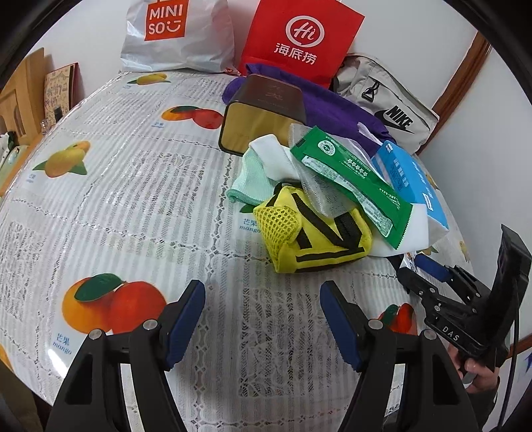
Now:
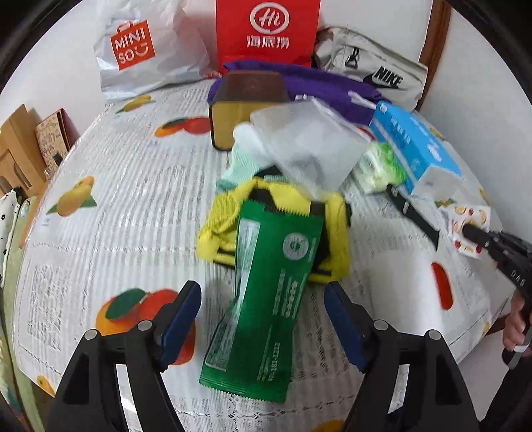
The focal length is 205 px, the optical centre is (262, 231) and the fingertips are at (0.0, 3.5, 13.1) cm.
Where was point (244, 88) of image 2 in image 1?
[265, 94]
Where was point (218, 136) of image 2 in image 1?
[226, 136]
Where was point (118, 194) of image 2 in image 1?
[112, 168]
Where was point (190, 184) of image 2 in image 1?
[187, 177]
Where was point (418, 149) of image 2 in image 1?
[413, 194]
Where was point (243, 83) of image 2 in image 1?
[265, 89]
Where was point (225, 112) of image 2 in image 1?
[241, 113]
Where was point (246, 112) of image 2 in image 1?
[266, 120]
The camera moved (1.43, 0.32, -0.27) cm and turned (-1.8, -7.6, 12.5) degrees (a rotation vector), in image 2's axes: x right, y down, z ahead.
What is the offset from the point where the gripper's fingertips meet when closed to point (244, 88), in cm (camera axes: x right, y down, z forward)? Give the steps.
In image 1: (265, 94)
Lens distortion: significant, but it mostly cancels in the depth
With the camera's turn undone = (265, 94) rotated by (1.8, 7.6, -12.5) degrees = (261, 84)
Parallax in x = 261 - 244 = 17 px
Pixels from centre = 261 - 262 = -1 px
Depth = (focal length * move right - pixels from centre * move ahead) / parallax = (205 * 1.43 - (-1) * (-0.27)) / 17 = (293.15 - 0.27) / 17 = 292.88 / 17 = 17.2 cm
Right of the camera: about -1.8 cm
Down from the camera: about -14.6 cm
From the fingertips = (right, down, depth) - fingertips = (-1.8, -14.6, 17.2) - (0.0, 3.5, 13.1) = (-1.8, -18.1, 4.1) cm
Between the fingers? no
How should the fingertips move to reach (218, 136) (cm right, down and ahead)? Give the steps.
In image 1: (226, 136)
Lens distortion: too large to triangulate
Estimated depth: about 19.4 cm
Right of the camera: about -4.6 cm
Down from the camera: about -9.9 cm
From the fingertips = (right, down, depth) - fingertips = (-4.6, -9.9, 19.4) - (0.0, 3.5, 13.1) = (-4.6, -13.4, 6.3) cm
Between the fingers? no
